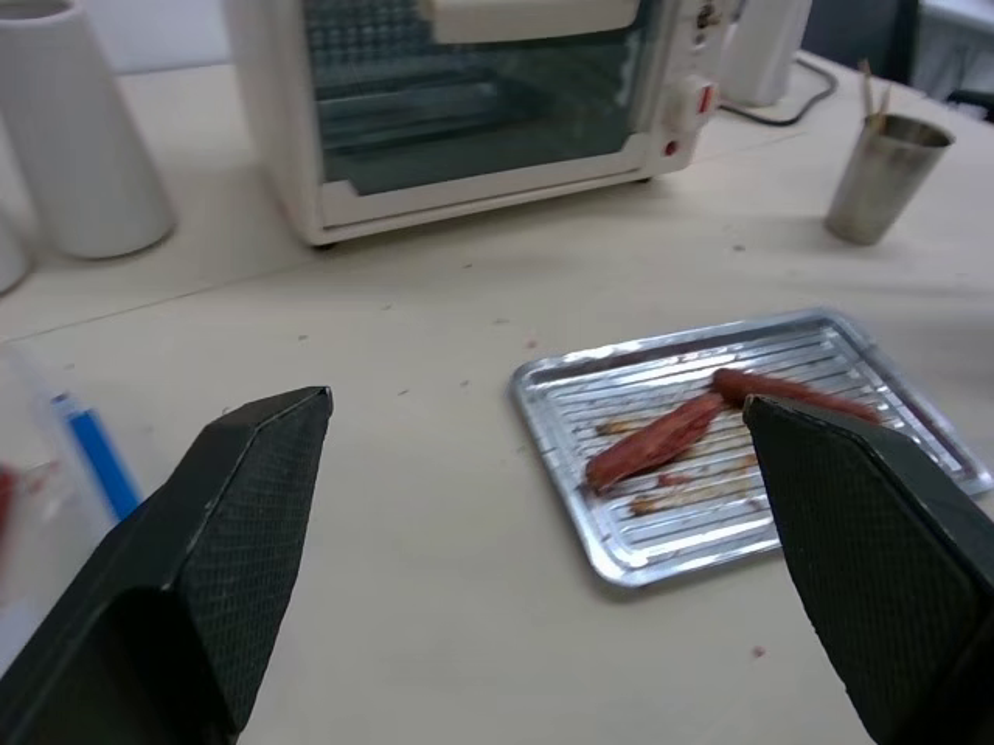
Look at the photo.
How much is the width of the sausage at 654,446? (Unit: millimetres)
I'd put it at 20mm.

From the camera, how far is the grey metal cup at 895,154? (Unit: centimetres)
Approximately 44.7cm.

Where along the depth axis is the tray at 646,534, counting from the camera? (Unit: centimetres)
I'd estimate 27.5cm.

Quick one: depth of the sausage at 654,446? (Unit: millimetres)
It's 309mm away.

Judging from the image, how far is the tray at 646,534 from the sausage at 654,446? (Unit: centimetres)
The distance is about 5.1cm.

